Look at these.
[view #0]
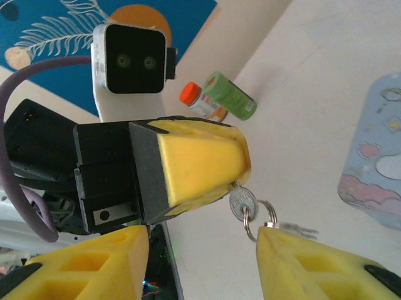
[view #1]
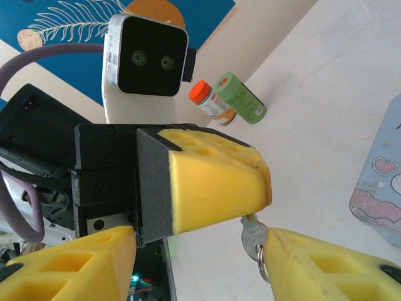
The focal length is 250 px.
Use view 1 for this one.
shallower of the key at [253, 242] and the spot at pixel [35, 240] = key at [253, 242]
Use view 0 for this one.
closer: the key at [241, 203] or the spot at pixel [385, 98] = key at [241, 203]
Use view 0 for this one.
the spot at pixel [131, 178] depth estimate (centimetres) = 16
